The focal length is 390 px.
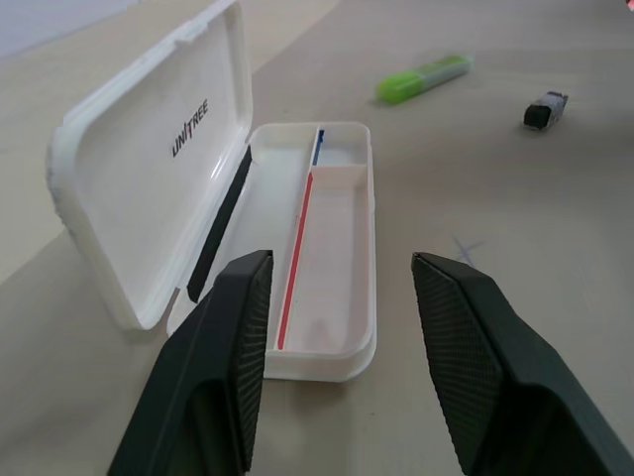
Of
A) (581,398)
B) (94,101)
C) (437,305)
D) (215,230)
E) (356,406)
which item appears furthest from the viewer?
(215,230)

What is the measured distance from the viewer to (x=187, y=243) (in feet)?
0.638

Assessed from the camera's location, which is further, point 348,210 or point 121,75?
point 348,210

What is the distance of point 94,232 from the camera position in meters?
0.121

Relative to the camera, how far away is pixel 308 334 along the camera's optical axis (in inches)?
6.92

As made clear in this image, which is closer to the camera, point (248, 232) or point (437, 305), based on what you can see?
point (437, 305)

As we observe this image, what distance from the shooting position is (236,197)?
24.9 cm

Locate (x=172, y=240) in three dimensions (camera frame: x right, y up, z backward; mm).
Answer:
(-67, 0, -184)

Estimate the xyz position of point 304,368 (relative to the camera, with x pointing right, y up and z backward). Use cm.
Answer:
(-0.4, -5.0, -15.3)

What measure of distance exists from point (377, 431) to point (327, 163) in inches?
7.20

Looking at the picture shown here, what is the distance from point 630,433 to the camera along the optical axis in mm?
132

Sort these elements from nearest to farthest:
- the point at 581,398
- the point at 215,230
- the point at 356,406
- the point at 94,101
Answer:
the point at 581,398
the point at 94,101
the point at 356,406
the point at 215,230

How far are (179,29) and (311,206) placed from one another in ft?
0.385

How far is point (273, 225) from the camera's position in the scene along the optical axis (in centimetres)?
23.1

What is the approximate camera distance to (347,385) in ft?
0.509

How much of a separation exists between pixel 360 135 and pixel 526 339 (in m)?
0.242

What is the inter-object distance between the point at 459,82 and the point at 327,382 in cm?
32.5

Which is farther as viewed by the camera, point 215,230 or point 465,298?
point 215,230

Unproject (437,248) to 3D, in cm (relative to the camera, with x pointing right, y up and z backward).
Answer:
(6.6, -0.5, -21.2)

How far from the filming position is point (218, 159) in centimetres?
24.3

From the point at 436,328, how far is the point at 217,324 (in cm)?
4.9

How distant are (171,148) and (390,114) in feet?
0.690

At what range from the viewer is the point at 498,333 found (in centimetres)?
6.4
